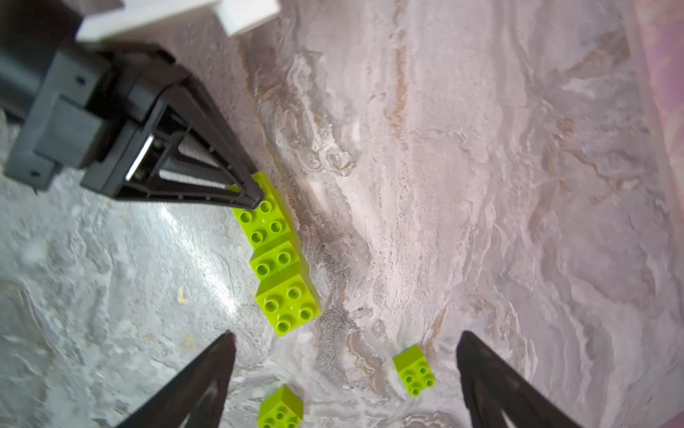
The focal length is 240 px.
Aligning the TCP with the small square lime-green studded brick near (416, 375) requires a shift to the right.
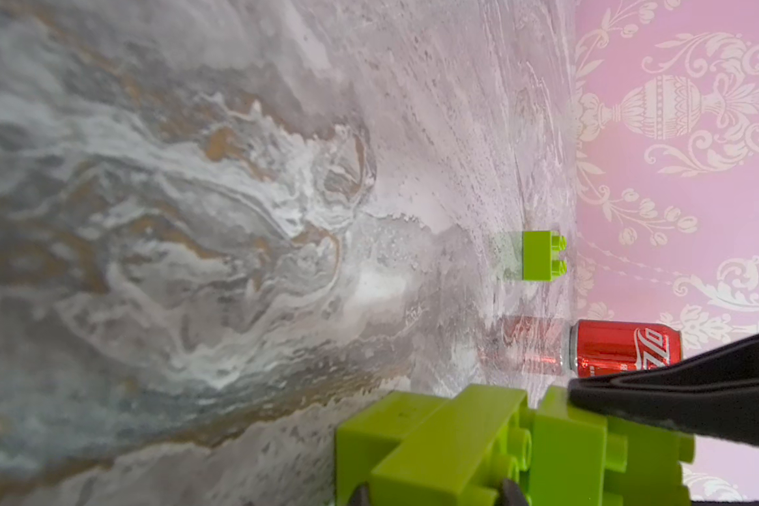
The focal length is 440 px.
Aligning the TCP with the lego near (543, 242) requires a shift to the right.
